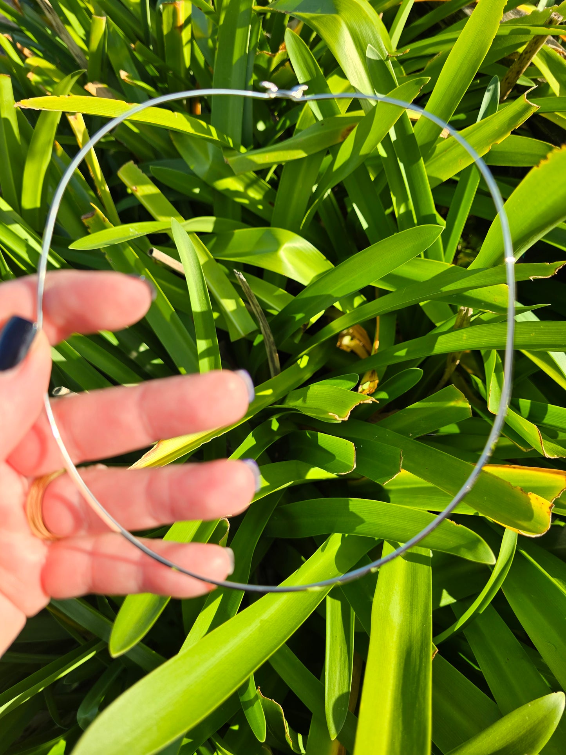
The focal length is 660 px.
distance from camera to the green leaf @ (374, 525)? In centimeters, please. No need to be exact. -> 35cm, roughly.
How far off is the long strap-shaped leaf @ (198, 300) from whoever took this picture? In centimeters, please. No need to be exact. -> Estimated at 37cm.
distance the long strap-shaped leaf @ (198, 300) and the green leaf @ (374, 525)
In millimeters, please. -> ~155mm
